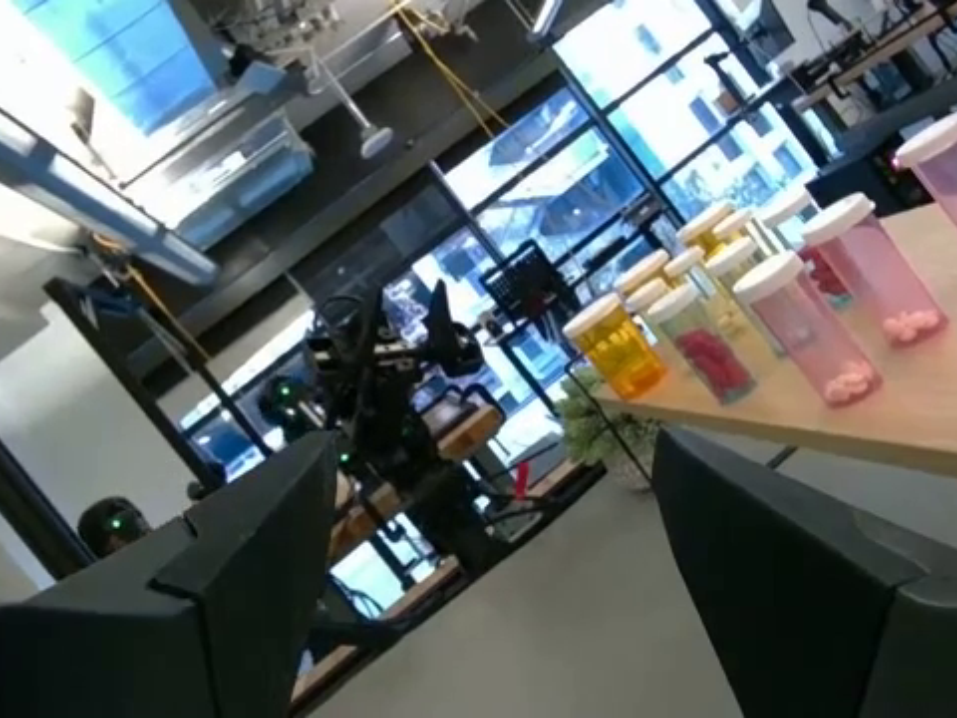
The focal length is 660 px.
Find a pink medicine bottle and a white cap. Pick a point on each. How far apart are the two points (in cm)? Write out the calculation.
Pink medicine bottle: at (844, 232), depth ≈ 24.8 cm
White cap: at (942, 136), depth ≈ 25.2 cm
Gap in the image plane ≈ 5.6 cm
Depth gap = 25.2 - 24.8 = 0.4 cm
Distance = √(gap in the image plane² + depth gap²) = √(5.6² + 0.4²) = 5.6 cm
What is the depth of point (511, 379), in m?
2.60
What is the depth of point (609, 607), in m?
0.53
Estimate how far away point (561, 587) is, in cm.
60.8
